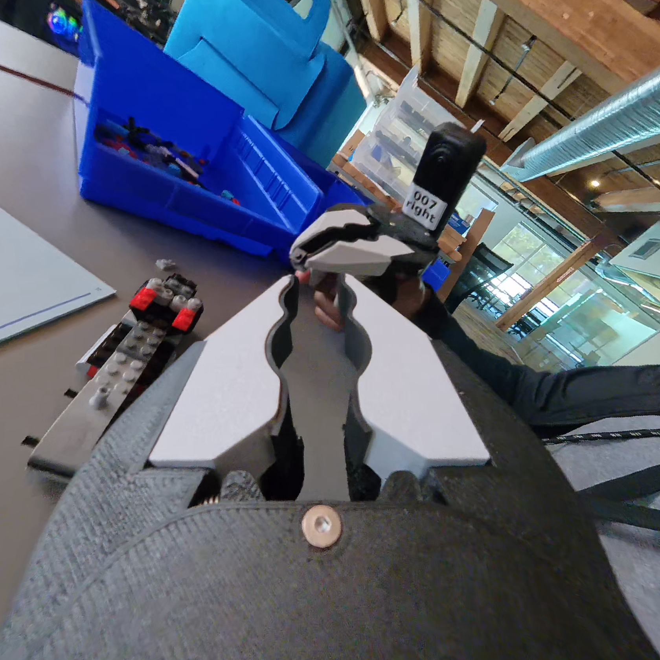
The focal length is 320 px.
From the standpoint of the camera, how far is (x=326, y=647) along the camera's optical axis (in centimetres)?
4.2

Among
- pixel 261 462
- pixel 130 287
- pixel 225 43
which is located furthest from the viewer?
pixel 225 43

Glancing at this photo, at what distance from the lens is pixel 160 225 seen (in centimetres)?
29.2

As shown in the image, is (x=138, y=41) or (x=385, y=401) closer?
(x=385, y=401)

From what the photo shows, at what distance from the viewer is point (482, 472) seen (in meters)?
0.06

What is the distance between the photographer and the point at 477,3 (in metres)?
4.01

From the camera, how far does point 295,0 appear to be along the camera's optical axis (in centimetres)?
467.2

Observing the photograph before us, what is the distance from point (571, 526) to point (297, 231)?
0.34 meters

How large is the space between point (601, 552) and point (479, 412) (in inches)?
1.11

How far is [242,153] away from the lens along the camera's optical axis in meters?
0.45

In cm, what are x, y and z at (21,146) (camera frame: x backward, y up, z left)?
(-24.2, 15.0, 25.2)

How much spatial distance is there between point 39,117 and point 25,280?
25.0 cm

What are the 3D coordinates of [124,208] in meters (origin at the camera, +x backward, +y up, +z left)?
(-0.262, 0.106, 0.178)

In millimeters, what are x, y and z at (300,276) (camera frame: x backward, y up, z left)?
(-261, 46, 25)

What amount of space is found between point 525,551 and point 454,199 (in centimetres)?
27.2

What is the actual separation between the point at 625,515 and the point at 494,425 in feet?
0.72

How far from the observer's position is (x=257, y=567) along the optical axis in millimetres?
48

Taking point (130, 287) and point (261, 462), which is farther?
point (130, 287)

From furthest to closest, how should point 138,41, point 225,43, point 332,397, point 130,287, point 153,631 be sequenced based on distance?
point 225,43 > point 138,41 > point 332,397 > point 130,287 > point 153,631

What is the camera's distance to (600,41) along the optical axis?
261.4 cm

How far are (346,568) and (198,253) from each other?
303 millimetres

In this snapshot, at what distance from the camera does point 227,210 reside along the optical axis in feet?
0.97
